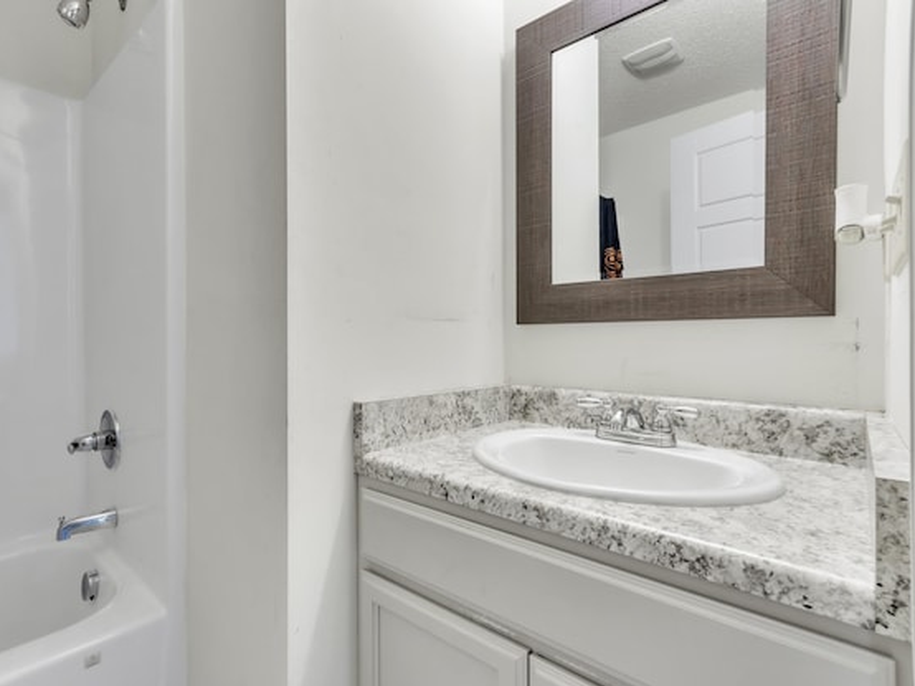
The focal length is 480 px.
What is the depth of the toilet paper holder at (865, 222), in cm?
67.7
